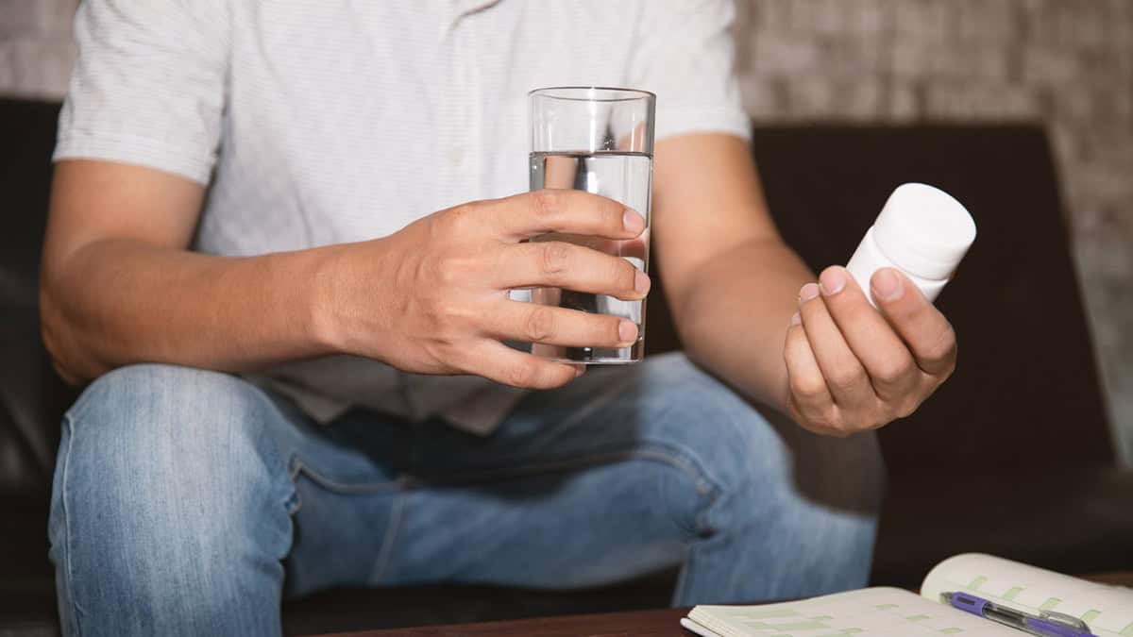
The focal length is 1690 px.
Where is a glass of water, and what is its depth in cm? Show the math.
Pixel: (602, 168)
Edge pixels: (591, 86), (600, 362)
Apparent size = sqrt((600 - 591)^2 + (362 - 86)^2) = 276 px
True size ≈ 14.1 cm
Depth = focal length * true size / apparent size = 1690 * 14.1 / 276 = 86.3 cm
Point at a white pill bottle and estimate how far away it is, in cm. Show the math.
Pixel: (916, 240)
Edge pixels: (852, 276), (967, 209)
Apparent size = sqrt((967 - 852)^2 + (276 - 209)^2) = 133 px
True size ≈ 6.3 cm
Depth = focal length * true size / apparent size = 1690 * 6.3 / 133 = 80.1 cm
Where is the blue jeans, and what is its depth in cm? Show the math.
Pixel: (441, 501)
Edge pixels: (56, 507), (877, 490)
Apparent size = sqrt((877 - 56)^2 + (507 - 490)^2) = 821 px
True size ≈ 52.2 cm
Depth = focal length * true size / apparent size = 1690 * 52.2 / 821 = 107.5 cm
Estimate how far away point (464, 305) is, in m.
0.847
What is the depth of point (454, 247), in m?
0.840
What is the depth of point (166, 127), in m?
1.051
